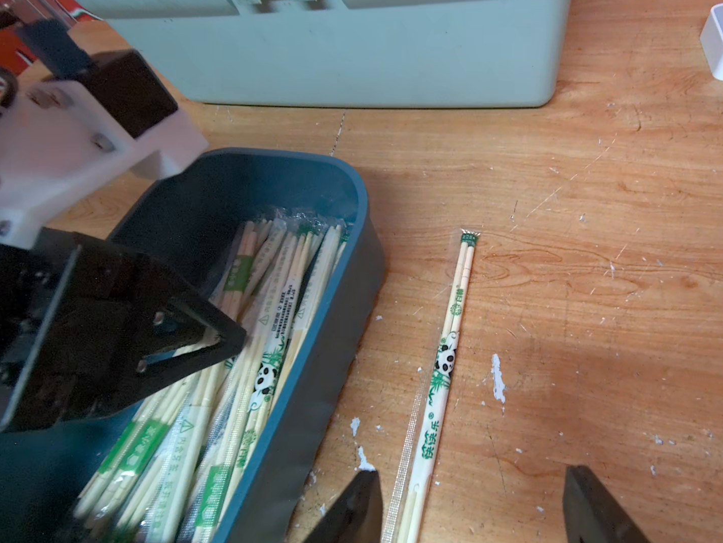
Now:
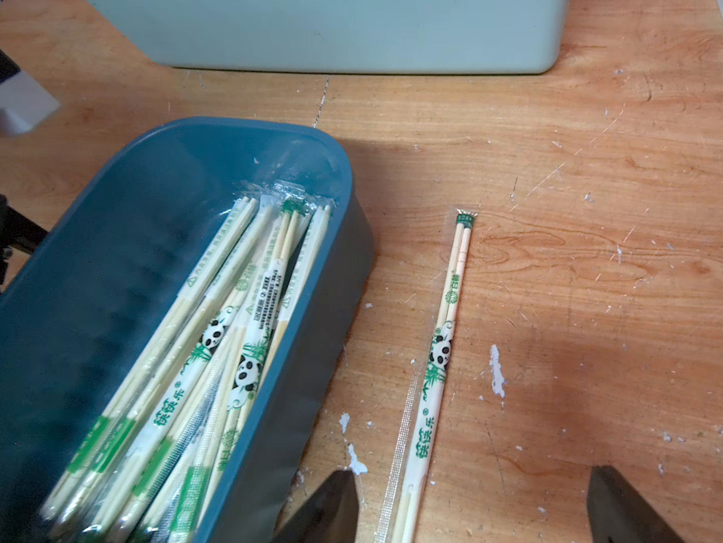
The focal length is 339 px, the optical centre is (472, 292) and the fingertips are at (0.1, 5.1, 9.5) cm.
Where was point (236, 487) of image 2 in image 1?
[255, 484]
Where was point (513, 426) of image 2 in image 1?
[513, 429]
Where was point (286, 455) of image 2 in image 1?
[301, 453]
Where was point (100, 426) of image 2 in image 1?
[128, 430]
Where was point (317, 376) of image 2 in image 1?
[332, 381]
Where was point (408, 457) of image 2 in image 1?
[415, 458]
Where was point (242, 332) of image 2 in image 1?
[260, 341]
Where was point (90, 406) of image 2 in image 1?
[121, 411]
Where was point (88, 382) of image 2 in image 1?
[121, 389]
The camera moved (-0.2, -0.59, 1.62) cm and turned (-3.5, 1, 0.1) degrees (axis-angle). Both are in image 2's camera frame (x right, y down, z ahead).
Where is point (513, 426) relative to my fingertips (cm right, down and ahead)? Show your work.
In image 1: (513, 429)
Lens distortion: small
Without the rotation = (513, 429) rotated by (3.5, -1, -0.1) degrees = (506, 405)
Parallax in y = 405 − 426 = -21 px
Pixels from centre = 405 − 292 = 113 px
Depth = (focal length × move down − pixels from centre × move ahead) ÷ parallax = (339 × (-0.59) − 113 × 1.62) ÷ (-21) = (-200.01 − 183.06) ÷ (-21) = -383.07 ÷ (-21) = 18.2 cm
Right of the camera ≈ 2.2 cm
Down from the camera ≈ 6.7 cm
Offset = (right, down, depth) − fingertips = (2.2, 6.7, 18.2) − (0.1, 5.1, 9.5) = (2.1, 1.6, 8.7) cm
Is that point where the fingertips would close? no
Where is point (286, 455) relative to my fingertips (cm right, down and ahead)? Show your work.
In image 1: (301, 453)
Lens distortion: small
Without the rotation = (301, 453) rotated by (3.5, -1, -0.1) degrees = (298, 430)
Parallax in y = 430 − 455 = -25 px
Pixels from centre = 430 − 292 = 138 px
Depth = (focal length × move down − pixels from centre × move ahead) ÷ parallax = (339 × (-0.59) − 138 × 1.62) ÷ (-25) = (-200.01 − 223.56) ÷ (-25) = -423.57 ÷ (-25) = 16.9 cm
Right of the camera ≈ -9.2 cm
Down from the camera ≈ 7.6 cm
Offset = (right, down, depth) − fingertips = (-9.2, 7.6, 16.9) − (0.1, 5.1, 9.5) = (-9.3, 2.5, 7.4) cm
Is that point where the fingertips would close? no
